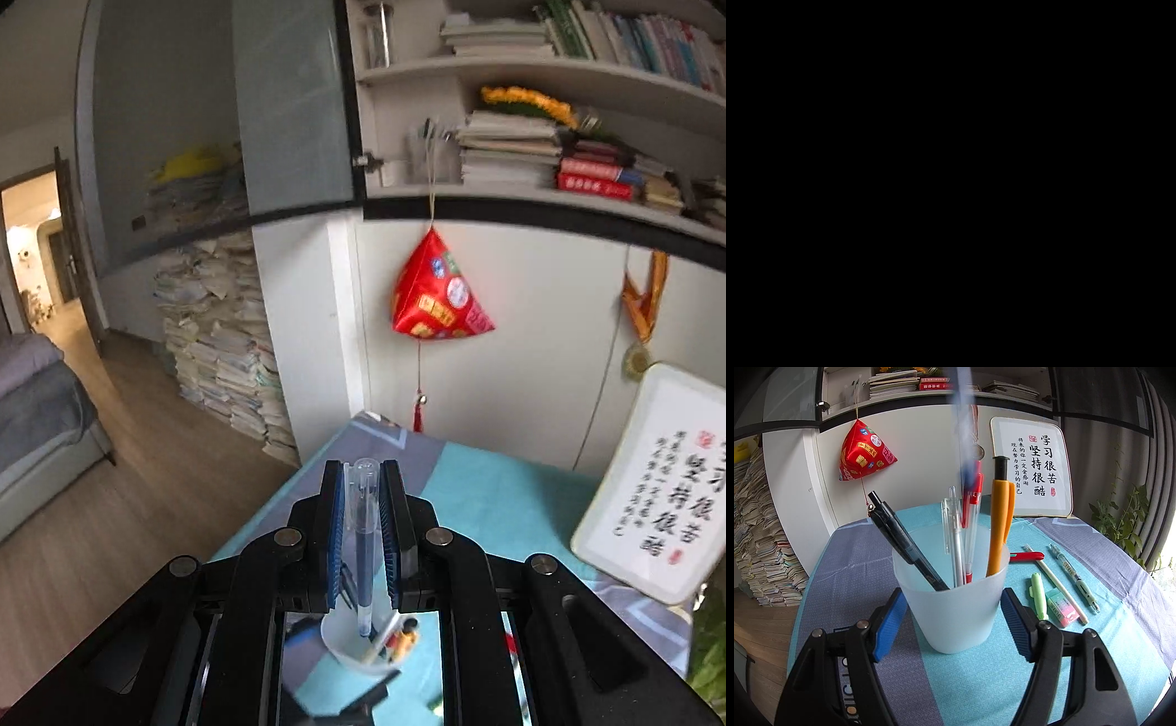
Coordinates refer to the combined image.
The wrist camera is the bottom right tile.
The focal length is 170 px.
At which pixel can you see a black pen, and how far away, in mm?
(899, 538), 105 mm

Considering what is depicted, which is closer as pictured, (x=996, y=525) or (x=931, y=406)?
(x=996, y=525)

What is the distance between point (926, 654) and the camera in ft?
0.432

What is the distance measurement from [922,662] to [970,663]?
4.3 centimetres

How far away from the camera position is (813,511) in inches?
17.19

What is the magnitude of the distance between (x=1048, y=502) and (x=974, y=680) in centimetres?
36.0

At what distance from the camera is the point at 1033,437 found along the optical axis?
300mm

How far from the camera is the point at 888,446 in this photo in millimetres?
464

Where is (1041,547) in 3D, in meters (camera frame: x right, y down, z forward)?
(0.140, 0.001, 0.251)

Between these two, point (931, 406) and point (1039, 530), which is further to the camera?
point (931, 406)

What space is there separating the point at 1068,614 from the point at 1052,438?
386 mm

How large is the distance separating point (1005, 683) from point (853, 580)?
0.226m

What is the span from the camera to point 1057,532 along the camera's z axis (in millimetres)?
287

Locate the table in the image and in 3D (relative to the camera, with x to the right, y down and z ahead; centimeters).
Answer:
(983,684), at (2.2, 11.4, 10.5)

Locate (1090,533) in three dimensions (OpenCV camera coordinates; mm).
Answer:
(288, -30, 278)

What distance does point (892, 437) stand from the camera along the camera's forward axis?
1.478 ft

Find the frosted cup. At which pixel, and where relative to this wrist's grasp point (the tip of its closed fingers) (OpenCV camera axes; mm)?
(955, 602), offset (0, -7, -46)

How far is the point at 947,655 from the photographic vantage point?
130mm

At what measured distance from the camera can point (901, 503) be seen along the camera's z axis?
59.2 cm

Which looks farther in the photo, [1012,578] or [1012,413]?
[1012,413]
